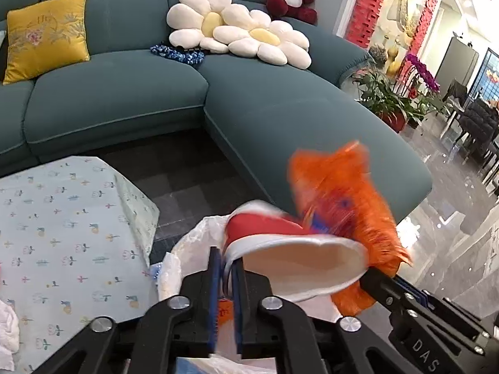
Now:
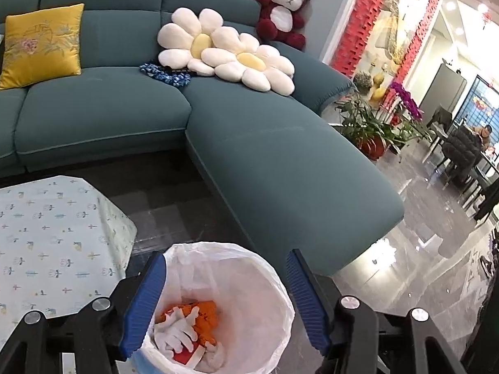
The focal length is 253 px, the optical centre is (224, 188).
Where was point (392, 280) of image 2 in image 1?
[417, 257]
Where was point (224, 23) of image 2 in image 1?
[233, 1]
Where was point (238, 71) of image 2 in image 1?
[253, 46]
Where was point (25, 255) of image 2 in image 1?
[35, 243]
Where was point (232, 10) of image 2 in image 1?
out of view
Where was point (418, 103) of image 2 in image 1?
[434, 76]
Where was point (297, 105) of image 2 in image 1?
[316, 78]
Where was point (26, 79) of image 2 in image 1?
[33, 70]
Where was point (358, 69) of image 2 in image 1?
[372, 41]
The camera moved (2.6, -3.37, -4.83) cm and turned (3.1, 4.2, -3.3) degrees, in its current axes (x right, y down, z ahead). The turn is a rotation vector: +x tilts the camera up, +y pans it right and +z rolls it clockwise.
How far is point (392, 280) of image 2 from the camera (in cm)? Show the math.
Same point in image 1: (417, 257)
Lens distortion: too large to triangulate
Depth ≈ 113.6 cm
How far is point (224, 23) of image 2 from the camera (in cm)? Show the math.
Same point in image 1: (233, 1)
Lens distortion: too large to triangulate
Depth ≈ 137.3 cm
